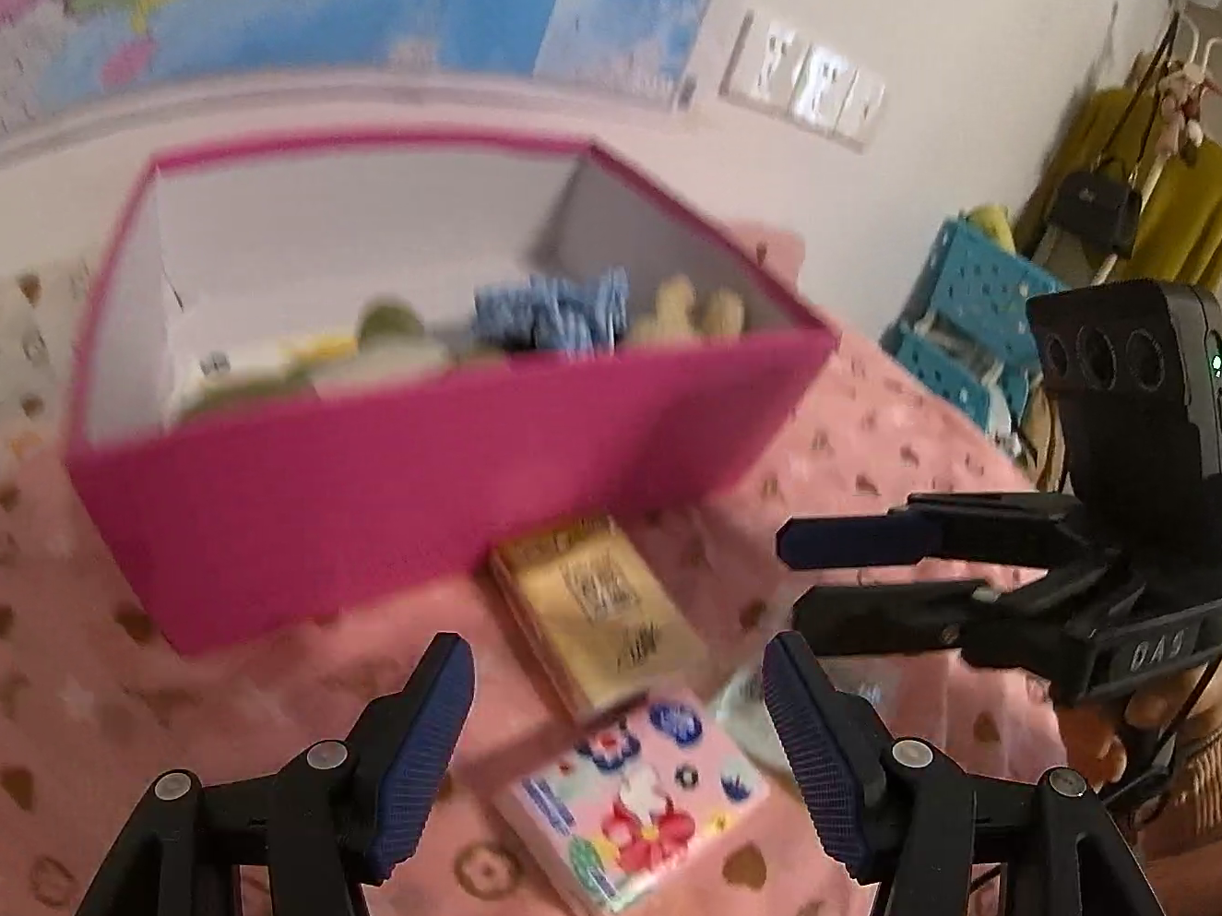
The breadth of the gold packet is about 54 millimetres.
As for the magenta box at (249,523) and the gold packet, the farther away is the gold packet.
